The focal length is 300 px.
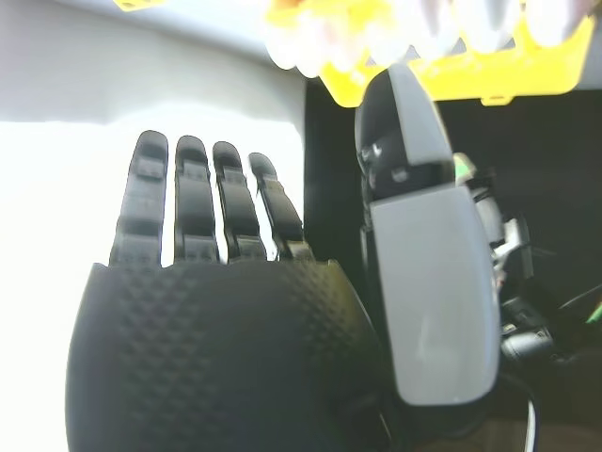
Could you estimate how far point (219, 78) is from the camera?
43.4 cm

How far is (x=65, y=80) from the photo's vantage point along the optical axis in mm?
304

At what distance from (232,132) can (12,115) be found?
25.6 cm

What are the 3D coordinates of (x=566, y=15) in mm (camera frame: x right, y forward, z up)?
(167, 173, 143)

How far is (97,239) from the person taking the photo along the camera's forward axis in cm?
33.0

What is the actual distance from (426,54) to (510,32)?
0.062 meters

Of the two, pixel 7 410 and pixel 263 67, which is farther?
pixel 263 67

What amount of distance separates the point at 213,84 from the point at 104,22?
0.145 m

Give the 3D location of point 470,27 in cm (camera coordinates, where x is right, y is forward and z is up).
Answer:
(12.0, 20.3, 15.3)

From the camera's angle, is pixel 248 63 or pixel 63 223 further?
pixel 248 63

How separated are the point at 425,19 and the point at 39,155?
1.240 ft

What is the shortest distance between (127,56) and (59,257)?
0.248 metres

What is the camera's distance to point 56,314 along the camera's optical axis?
0.305 m

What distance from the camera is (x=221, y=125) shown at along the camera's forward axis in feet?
1.438

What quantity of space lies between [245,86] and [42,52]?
10.10 inches

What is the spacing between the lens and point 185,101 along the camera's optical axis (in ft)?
1.308

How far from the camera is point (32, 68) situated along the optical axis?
28.2 centimetres

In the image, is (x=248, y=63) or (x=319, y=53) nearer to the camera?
(x=319, y=53)

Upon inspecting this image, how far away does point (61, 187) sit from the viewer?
30.9 centimetres

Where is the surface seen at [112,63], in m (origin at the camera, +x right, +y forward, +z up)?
(-0.223, 0.336, 0.210)

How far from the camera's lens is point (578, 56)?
251 mm
